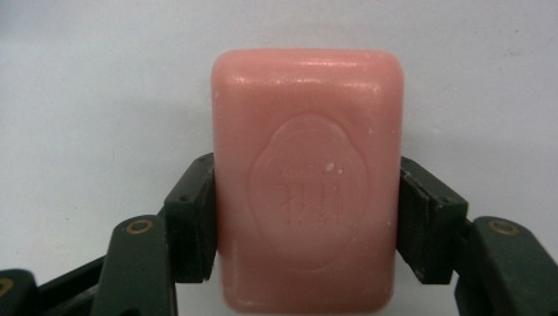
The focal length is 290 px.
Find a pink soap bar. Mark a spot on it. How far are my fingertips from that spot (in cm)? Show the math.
Where the fingertips would meet: pixel (301, 174), depth ≈ 11.2 cm
Pink soap bar: pixel (307, 102), depth ≈ 6.7 cm
Forward = object depth − fingertip depth = 6.7 − 11.2 = -4.5 cm
Right of the fingertips ≈ -0.2 cm
Down from the fingertips ≈ -2.0 cm
Total distance = √(forward² + right² + down²) = √((-4.5)² + (-0.2)² + (-2.0)²) = 4.9 cm
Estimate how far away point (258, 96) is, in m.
0.068
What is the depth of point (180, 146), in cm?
10.4
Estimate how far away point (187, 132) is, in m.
0.103
